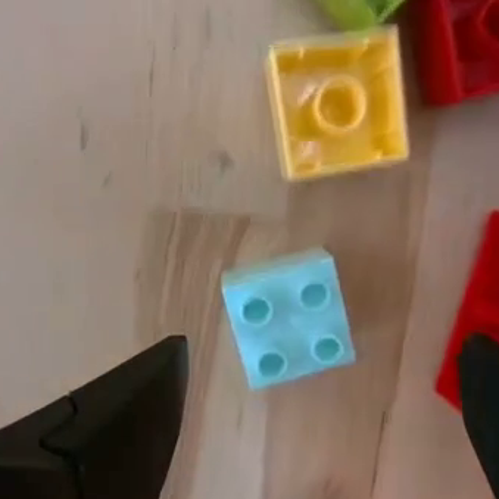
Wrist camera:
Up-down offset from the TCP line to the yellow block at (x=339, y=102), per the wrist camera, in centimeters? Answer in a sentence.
Offset is 5.4 cm up.

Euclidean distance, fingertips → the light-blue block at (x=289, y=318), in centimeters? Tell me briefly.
Around 2.3 cm to the light-blue block at (x=289, y=318).

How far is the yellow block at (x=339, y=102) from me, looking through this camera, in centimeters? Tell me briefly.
About 12.0 cm.

